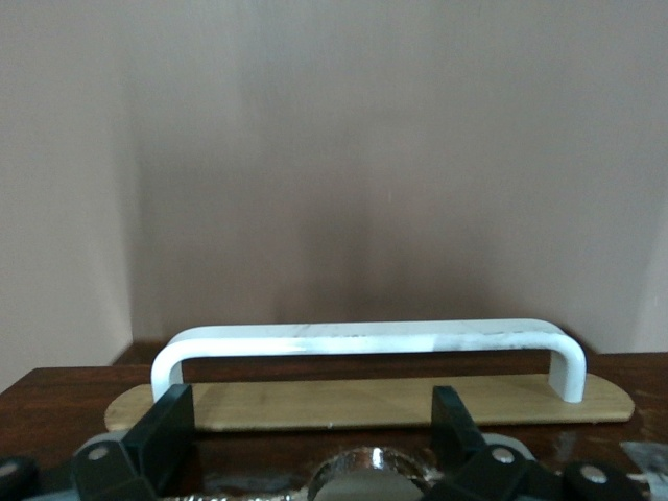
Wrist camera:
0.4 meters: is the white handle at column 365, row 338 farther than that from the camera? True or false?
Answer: false
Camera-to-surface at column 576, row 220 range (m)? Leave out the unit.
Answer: 0.294
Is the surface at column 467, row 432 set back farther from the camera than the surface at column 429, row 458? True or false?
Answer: false
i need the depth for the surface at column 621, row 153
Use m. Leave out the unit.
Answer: 0.278
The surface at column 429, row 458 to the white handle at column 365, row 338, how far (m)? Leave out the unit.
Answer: 0.050
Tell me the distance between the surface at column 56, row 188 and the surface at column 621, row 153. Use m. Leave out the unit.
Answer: 0.395
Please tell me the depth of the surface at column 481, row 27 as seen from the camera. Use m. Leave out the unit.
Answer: 0.253
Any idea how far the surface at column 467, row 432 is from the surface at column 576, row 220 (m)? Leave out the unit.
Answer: 0.236
